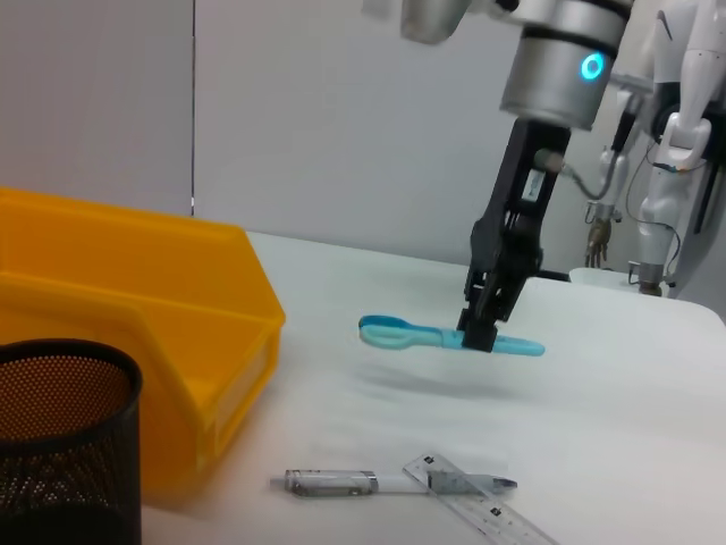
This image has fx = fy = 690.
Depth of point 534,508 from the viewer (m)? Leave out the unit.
0.41
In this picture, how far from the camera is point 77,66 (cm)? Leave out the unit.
75
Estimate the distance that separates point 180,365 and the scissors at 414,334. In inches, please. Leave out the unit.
7
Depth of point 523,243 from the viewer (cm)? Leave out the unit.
45
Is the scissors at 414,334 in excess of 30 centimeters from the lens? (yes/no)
yes
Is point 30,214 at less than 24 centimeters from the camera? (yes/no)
no
